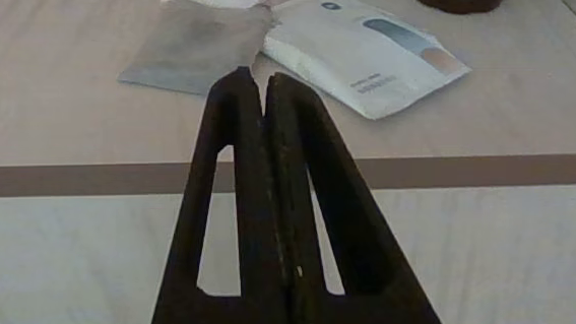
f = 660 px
Question: Depth comparison between the point at (418,12) and the point at (430,210): which is farther?
Answer: The point at (418,12)

Question: Measure the straight-line distance from the point at (487,35) to the point at (120,10). (Unit: centimetres) Round it. Don't use digits.
Answer: Twenty-six centimetres

Question: From the camera, how far is the point at (487,35)? (Unit: centimetres) Round it. Don't use digits.
Answer: Forty-six centimetres

Question: Compute the depth of the point at (54,135) in camera coordinates. (Unit: centimetres) Round it. Don't use digits.
Answer: Thirty-six centimetres

Question: The point at (516,107) — depth? (Unit: centimetres) Round it. Don't use digits.
Answer: Forty centimetres

Question: Which has more distance from the camera: the point at (46,313) or the point at (120,10)?
Answer: The point at (120,10)

